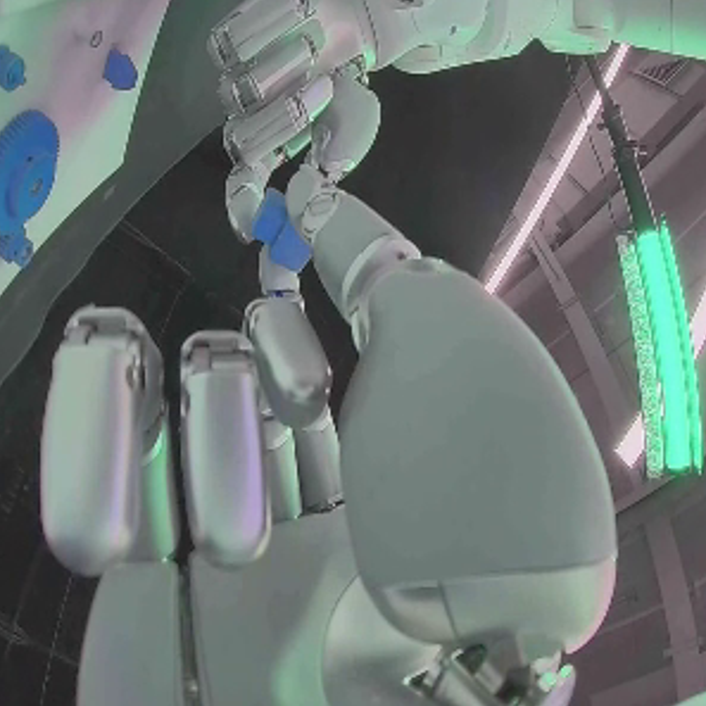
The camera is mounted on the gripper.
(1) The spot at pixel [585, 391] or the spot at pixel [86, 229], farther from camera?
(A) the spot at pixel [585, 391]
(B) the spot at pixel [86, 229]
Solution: (A)
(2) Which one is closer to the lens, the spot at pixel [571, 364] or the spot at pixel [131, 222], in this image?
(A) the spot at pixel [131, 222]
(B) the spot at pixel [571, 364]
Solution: (A)
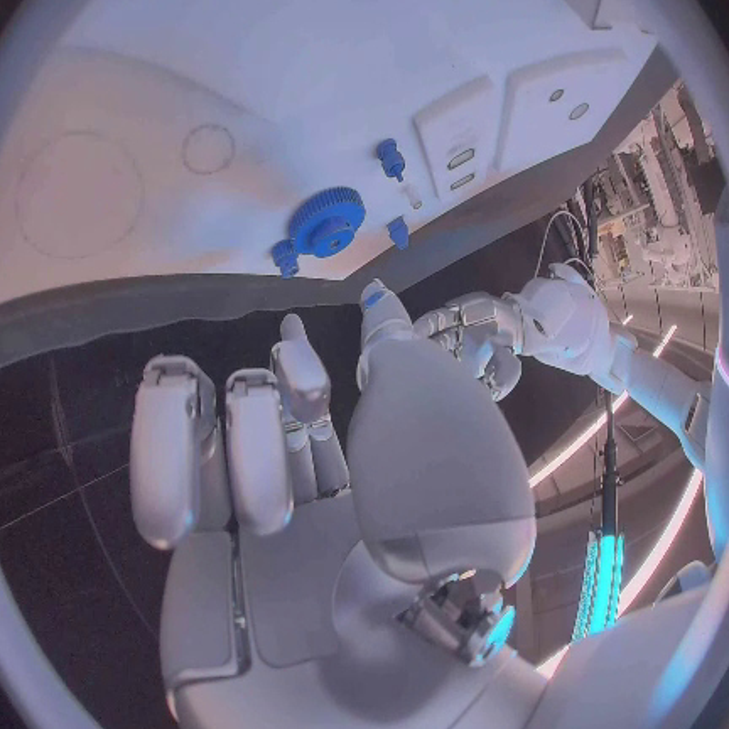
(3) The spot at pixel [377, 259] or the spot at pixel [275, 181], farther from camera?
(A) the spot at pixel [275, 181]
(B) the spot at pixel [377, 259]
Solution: (B)
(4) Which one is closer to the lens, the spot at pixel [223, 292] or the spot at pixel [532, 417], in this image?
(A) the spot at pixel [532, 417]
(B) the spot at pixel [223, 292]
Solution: (B)
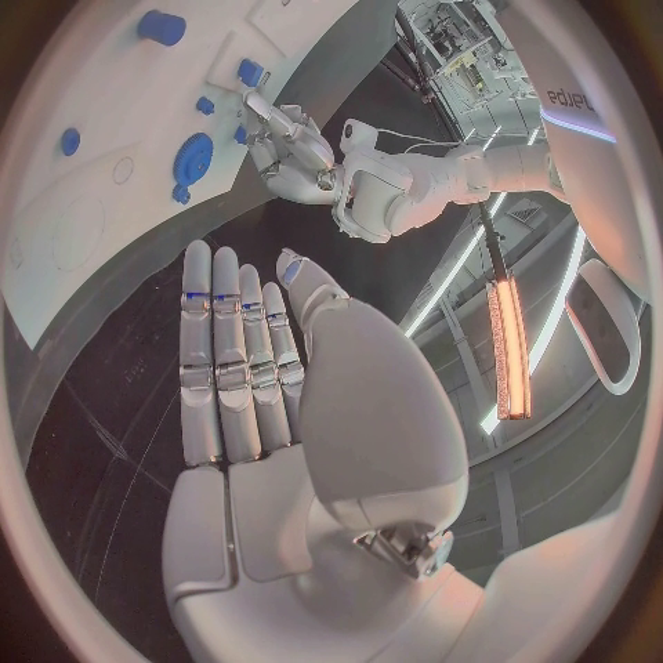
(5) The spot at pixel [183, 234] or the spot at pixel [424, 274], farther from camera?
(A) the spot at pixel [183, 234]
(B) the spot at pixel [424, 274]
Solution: (B)
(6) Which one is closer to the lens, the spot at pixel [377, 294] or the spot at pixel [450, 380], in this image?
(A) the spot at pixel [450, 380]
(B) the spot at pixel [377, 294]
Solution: (B)
